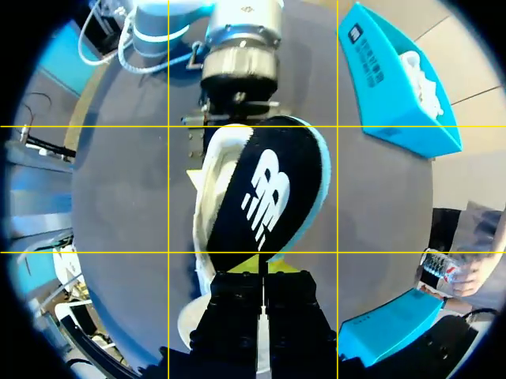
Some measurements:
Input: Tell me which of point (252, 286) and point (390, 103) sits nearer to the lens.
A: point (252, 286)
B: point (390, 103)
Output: A
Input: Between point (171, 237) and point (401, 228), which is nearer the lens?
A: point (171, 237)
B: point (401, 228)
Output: A
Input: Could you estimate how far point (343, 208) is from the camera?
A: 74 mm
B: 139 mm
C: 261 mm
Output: C
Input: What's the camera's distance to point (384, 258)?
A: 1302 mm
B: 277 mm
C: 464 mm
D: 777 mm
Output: B
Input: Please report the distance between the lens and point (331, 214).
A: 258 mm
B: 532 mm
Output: A
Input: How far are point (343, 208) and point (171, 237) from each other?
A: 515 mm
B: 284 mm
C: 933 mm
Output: B
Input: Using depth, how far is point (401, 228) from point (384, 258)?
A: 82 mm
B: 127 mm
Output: A
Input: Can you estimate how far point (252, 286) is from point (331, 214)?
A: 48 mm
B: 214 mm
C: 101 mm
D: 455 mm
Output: B
